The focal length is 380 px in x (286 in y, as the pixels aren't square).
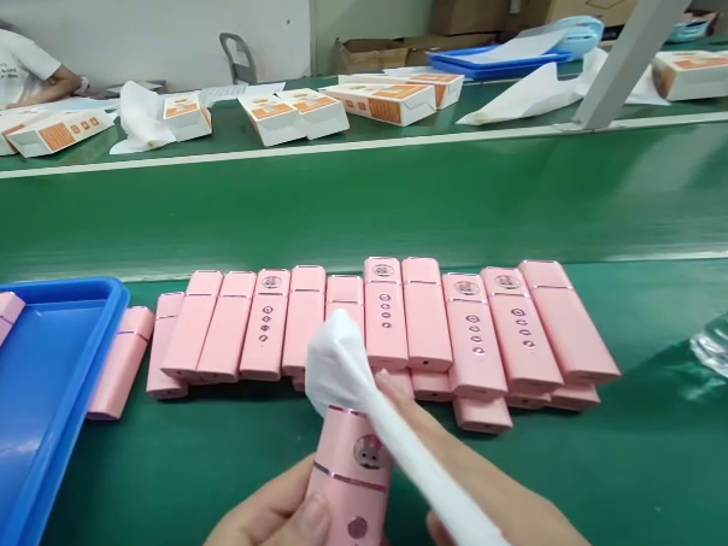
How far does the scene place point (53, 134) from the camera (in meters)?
0.635

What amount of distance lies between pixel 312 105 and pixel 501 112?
337mm

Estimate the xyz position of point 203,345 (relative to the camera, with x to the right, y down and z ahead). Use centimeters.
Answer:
(-12.1, 7.4, 27.5)

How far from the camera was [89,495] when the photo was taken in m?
0.232

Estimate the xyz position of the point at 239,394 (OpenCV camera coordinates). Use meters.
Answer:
(-0.099, 0.128, 0.299)

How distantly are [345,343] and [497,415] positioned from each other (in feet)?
0.467

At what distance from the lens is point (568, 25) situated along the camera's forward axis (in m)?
1.189

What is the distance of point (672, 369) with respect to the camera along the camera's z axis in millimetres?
378

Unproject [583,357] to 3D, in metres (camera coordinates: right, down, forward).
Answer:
(0.133, 0.070, 0.307)

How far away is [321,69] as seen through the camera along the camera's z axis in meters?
2.782

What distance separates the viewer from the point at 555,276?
0.359 metres

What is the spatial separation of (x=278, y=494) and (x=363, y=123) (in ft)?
2.783

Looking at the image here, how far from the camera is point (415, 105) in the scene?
0.756 m

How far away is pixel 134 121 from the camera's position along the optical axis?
68.4 cm

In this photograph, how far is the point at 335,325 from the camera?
0.731 ft
